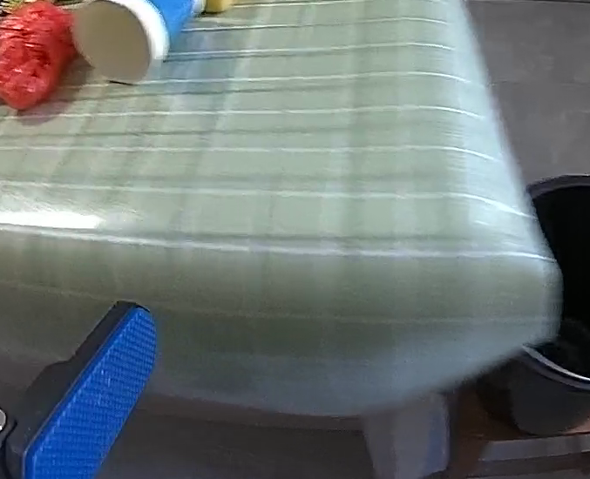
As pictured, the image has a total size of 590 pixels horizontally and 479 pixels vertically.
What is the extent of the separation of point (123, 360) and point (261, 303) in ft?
0.55

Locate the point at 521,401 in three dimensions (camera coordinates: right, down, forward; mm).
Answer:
(245, 190, 547)

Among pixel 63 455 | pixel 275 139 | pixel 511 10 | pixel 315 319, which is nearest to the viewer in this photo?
pixel 63 455

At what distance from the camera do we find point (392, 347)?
0.28 meters

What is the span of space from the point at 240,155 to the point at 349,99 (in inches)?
3.06

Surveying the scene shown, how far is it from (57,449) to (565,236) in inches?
23.13

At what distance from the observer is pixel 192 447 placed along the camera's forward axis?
3.634ft

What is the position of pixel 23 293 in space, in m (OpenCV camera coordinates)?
(-0.171, 0.039, 0.306)

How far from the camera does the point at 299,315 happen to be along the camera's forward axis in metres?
0.28

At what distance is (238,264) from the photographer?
0.28 metres

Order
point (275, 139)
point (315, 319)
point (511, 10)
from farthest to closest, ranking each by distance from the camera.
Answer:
point (511, 10) > point (275, 139) > point (315, 319)

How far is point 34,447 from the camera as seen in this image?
76 mm

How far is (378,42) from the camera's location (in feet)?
1.17

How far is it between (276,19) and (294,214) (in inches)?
7.53

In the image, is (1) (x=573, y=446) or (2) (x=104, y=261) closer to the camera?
(2) (x=104, y=261)

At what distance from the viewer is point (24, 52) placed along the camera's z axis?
358mm

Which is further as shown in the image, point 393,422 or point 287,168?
point 393,422

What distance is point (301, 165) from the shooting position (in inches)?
11.82

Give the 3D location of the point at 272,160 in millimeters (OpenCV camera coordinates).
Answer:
(-13, -45, 305)

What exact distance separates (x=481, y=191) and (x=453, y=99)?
0.07 metres

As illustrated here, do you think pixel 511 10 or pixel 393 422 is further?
pixel 511 10

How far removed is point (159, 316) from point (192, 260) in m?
0.04

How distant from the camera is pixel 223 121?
33.1 cm
